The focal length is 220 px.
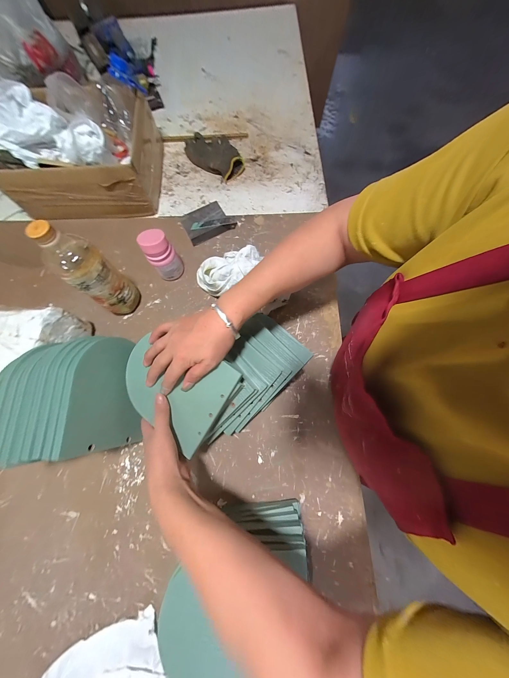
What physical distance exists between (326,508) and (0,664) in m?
0.542

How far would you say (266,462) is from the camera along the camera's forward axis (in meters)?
0.395

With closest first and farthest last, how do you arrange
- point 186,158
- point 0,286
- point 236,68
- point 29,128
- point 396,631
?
point 396,631 < point 29,128 < point 0,286 < point 186,158 < point 236,68

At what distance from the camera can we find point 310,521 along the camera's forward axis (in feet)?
1.220

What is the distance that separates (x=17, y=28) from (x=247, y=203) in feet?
2.188

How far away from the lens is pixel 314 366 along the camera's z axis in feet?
1.432

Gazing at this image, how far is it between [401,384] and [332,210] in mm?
232

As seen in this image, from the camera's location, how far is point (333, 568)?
0.355 m

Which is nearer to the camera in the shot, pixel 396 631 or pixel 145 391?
pixel 396 631

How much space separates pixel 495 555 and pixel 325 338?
0.351 meters

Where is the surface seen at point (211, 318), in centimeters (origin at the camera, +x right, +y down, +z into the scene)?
(-5.7, -2.7, 29.3)

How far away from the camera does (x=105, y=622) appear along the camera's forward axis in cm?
34.2

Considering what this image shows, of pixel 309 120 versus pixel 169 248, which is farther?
pixel 309 120

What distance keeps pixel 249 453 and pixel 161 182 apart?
712 mm

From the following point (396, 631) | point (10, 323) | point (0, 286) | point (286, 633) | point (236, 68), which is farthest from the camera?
point (236, 68)

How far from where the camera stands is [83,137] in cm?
46.0

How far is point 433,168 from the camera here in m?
0.185

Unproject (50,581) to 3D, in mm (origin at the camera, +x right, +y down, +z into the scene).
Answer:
(-332, 395, 359)

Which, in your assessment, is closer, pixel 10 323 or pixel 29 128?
pixel 10 323

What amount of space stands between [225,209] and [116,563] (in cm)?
74.7

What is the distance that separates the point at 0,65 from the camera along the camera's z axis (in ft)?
1.734

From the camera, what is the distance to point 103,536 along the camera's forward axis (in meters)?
0.371

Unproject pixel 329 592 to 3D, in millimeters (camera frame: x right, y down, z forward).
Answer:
(117, 397, 344)
